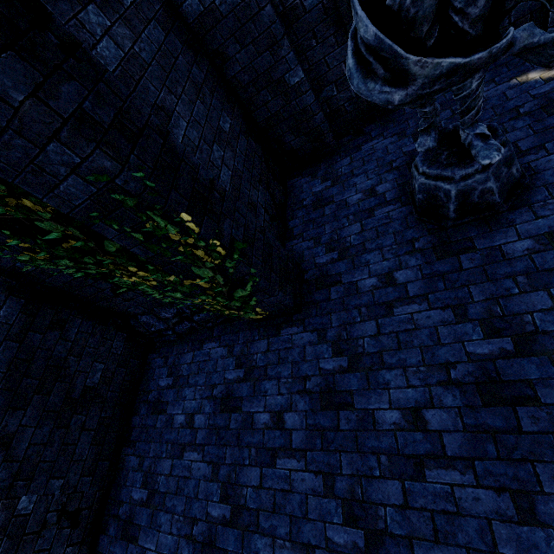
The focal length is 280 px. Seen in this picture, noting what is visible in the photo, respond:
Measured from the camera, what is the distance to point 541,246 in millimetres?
2646

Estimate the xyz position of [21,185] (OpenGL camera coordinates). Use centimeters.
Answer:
(-188, 67, -203)

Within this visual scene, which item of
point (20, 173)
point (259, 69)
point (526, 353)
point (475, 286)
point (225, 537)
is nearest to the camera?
point (20, 173)

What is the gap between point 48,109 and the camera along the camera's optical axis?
161 cm

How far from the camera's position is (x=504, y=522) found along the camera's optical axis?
2.00 meters

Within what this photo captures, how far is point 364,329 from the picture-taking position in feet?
10.5

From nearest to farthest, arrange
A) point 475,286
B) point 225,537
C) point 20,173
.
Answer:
point 20,173
point 475,286
point 225,537

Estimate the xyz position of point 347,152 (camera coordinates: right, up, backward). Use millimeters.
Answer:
(1228, 2162, -4820)

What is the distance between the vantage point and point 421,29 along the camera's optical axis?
75.7 inches

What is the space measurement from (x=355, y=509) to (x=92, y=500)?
12.6 ft

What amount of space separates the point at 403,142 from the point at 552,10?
226 cm

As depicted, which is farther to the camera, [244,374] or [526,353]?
[244,374]

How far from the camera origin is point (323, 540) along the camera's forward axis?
2518 mm

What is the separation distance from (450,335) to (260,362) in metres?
2.28

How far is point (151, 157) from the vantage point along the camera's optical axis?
2.19 metres

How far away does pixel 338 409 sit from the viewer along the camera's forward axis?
9.73ft

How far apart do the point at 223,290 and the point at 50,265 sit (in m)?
1.97

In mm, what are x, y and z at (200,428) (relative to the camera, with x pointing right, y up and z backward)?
(-1059, -2099, -3828)

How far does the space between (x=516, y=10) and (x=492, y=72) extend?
2.07 ft

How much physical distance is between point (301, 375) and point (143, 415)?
118 inches

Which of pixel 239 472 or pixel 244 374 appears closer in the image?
pixel 239 472

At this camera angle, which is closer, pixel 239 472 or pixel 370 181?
pixel 239 472

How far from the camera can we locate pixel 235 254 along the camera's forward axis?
2.61 m
